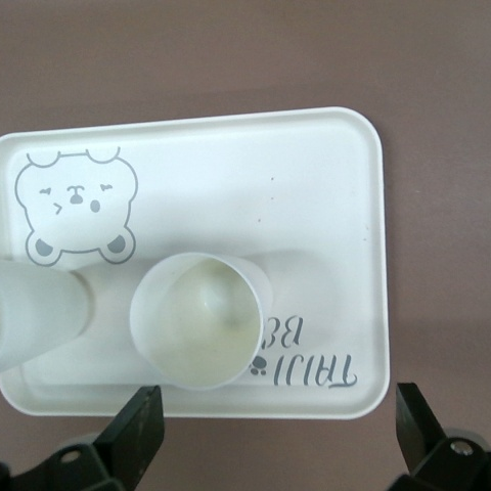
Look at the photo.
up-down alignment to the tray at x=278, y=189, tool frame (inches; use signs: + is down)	-3.4
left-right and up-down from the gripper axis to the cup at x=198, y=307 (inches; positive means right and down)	(-2.6, +0.0)
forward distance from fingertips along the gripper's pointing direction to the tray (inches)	5.4
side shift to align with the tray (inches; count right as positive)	-0.3
